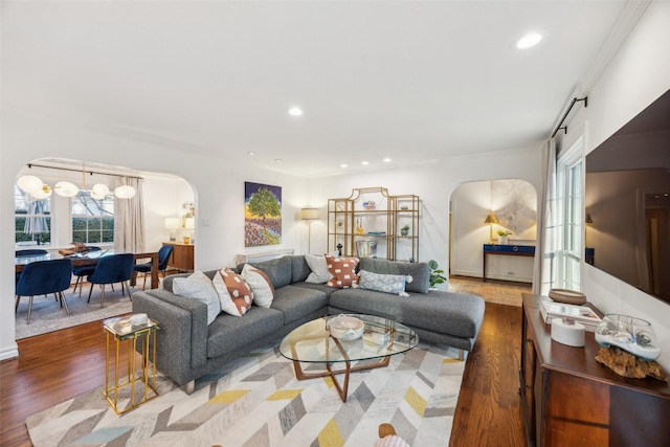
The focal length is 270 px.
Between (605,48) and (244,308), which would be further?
(244,308)

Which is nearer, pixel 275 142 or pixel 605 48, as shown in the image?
pixel 605 48

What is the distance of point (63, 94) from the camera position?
237 centimetres

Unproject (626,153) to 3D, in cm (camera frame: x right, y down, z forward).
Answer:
(141, -34, 133)

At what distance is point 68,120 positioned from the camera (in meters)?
2.92

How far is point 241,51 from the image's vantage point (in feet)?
5.80

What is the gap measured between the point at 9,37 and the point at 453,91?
3007 mm

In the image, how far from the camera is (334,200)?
568 cm

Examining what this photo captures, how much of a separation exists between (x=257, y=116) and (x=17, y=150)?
90.8 inches

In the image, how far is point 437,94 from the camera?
2336 millimetres

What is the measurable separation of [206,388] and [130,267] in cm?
322

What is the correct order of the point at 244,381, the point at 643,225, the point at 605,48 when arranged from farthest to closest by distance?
the point at 244,381, the point at 605,48, the point at 643,225

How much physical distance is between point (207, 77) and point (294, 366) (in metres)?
2.43

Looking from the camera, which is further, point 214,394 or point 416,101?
point 416,101

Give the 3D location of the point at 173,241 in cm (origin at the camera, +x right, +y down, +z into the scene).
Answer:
(-391, 43, 662)

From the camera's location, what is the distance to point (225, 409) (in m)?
1.88

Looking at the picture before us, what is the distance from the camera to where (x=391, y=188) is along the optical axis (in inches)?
206

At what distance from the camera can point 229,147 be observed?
4035mm

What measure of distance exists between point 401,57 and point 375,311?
7.98ft

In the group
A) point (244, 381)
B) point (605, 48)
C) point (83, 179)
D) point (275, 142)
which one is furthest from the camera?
point (83, 179)

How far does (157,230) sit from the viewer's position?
663 cm

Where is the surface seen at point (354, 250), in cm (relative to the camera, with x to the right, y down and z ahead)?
(39, 55, 551)

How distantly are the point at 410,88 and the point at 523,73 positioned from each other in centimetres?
79
